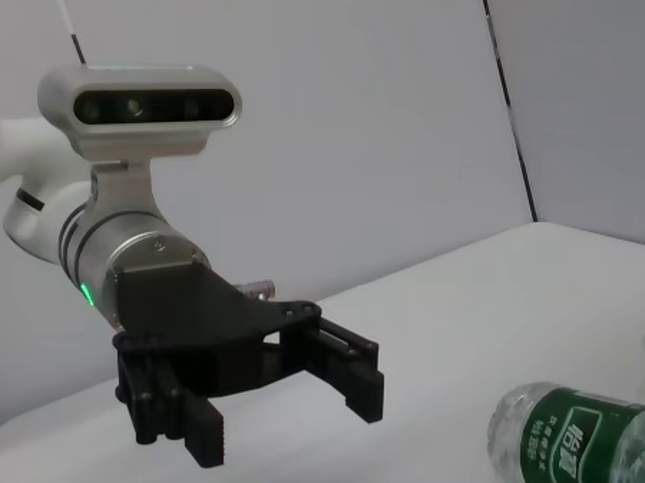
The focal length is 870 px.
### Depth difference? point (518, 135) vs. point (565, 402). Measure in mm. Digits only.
524

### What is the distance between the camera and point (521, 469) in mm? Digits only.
429

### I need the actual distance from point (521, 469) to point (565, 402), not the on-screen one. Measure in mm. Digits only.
41

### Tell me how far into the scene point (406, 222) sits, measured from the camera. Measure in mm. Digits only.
942

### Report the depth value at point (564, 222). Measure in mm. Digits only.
919

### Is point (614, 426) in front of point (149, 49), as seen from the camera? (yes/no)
yes

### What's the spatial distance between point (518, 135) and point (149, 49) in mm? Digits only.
397

